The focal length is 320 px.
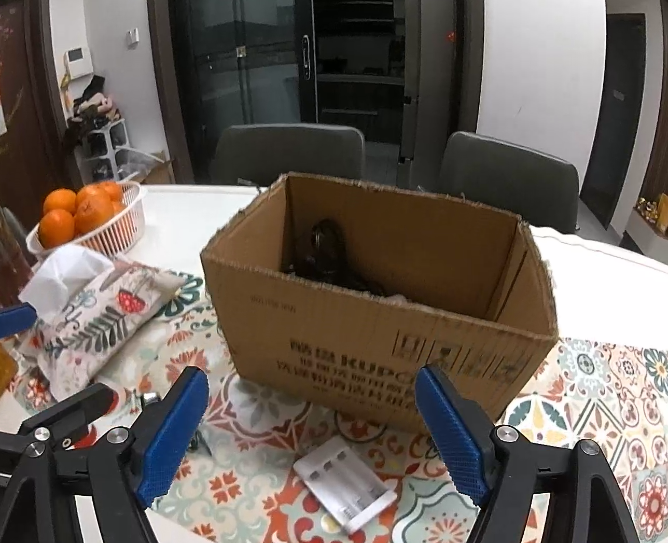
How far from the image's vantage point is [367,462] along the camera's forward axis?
0.754 ft

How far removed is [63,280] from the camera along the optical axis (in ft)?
0.848

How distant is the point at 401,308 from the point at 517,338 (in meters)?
0.066

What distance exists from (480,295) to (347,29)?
11.110 ft

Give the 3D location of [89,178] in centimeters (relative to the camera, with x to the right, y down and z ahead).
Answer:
(-148.7, -59.8, 148.9)

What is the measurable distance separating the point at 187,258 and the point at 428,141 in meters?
1.385

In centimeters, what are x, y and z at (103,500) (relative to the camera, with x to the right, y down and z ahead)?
(-5.0, 5.1, 4.3)

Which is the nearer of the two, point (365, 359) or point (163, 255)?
point (365, 359)

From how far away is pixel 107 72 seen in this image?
4.098 ft

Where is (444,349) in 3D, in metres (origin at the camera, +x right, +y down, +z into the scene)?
(0.063, 0.043, 0.169)

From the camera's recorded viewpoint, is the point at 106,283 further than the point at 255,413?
Yes

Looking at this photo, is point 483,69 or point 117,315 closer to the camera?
point 117,315

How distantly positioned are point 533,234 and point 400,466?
495 millimetres

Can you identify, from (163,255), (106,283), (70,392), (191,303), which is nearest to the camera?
(70,392)

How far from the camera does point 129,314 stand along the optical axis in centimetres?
30.7

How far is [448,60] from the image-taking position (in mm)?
1176

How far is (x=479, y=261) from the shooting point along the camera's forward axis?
0.285 metres

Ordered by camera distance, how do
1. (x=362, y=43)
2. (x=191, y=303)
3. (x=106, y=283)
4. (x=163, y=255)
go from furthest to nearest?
(x=362, y=43)
(x=163, y=255)
(x=191, y=303)
(x=106, y=283)

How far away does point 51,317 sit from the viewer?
247 mm

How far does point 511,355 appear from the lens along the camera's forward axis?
0.154m

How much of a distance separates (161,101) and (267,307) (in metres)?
1.723

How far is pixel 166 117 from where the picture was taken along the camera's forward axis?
1408 mm

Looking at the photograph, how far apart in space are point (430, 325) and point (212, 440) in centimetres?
21.1
